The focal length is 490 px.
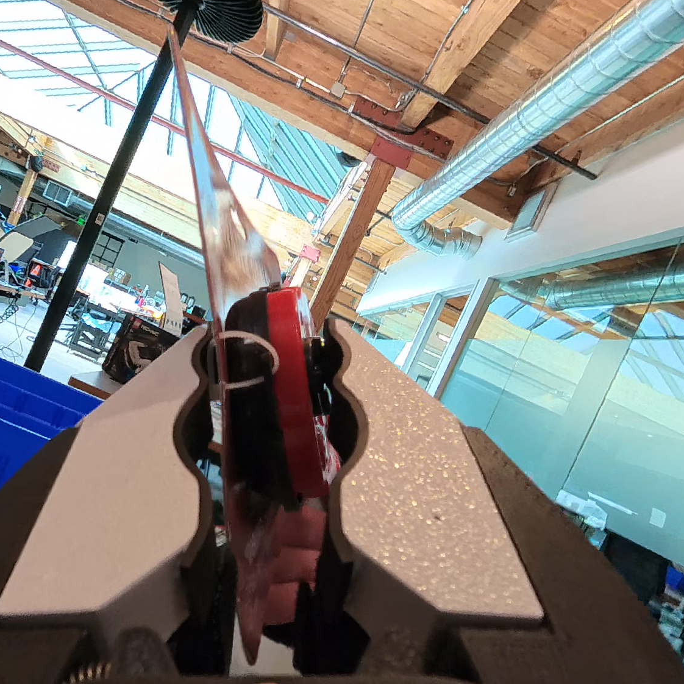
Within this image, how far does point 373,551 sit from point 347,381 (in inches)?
1.69

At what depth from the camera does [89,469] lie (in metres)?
0.077

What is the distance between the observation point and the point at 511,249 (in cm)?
446.1

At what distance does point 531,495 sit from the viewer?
82 millimetres

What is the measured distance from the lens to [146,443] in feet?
0.275

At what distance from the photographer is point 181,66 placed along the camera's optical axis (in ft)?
0.482

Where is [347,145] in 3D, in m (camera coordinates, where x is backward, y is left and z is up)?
(-4.328, 0.008, 1.615)

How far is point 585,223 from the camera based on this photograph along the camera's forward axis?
3603mm

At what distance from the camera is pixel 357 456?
3.39 inches

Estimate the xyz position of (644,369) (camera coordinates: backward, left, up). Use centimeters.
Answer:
(-265.8, -144.7, -16.3)

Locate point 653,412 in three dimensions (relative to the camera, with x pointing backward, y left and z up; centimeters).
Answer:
(-248.1, -139.5, -35.2)

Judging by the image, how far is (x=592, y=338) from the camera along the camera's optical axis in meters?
3.162

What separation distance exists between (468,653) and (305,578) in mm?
172

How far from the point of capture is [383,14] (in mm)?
3625
